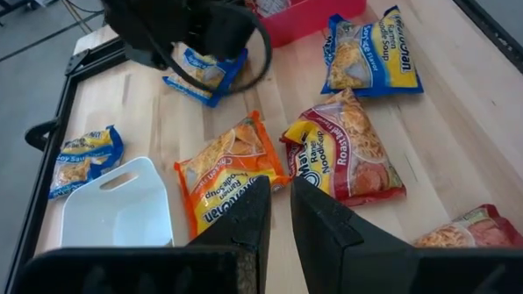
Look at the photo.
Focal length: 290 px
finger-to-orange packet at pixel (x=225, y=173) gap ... 0.24 metres
